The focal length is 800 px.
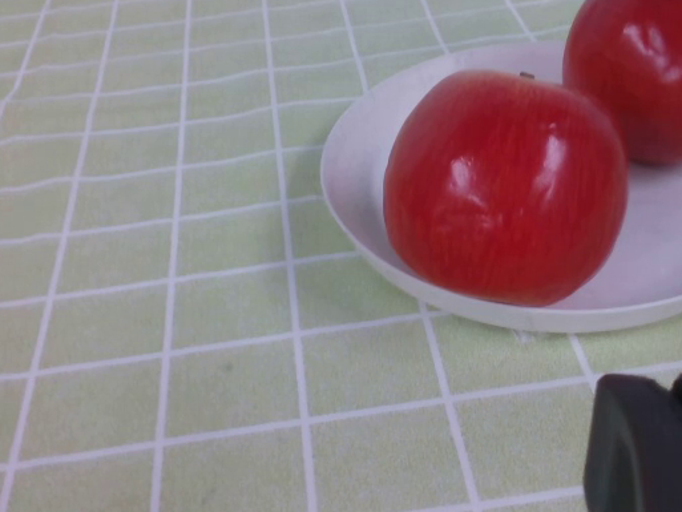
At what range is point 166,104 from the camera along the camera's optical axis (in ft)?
1.403

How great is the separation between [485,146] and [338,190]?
9.4 cm

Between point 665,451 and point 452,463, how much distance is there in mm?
167

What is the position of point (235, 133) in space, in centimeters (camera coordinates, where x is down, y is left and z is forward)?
(-6.1, 5.2, 40.0)

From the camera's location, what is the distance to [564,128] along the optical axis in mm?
244

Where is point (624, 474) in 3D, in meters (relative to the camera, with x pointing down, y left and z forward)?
(0.022, -0.029, 0.082)

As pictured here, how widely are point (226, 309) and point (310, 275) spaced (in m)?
0.035

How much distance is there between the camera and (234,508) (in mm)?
243

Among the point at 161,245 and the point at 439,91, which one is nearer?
the point at 439,91

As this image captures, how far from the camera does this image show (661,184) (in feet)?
1.087

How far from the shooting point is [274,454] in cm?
25.6

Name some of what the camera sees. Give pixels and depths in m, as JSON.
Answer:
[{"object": "white plate", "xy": [354, 160], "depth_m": 0.349}]

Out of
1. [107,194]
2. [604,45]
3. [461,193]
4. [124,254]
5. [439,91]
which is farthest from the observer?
[107,194]

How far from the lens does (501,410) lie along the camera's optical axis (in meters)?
0.259

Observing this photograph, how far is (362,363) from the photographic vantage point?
280 millimetres

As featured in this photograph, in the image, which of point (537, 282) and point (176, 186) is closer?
point (537, 282)

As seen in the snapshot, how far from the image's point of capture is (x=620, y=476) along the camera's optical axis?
0.082 meters
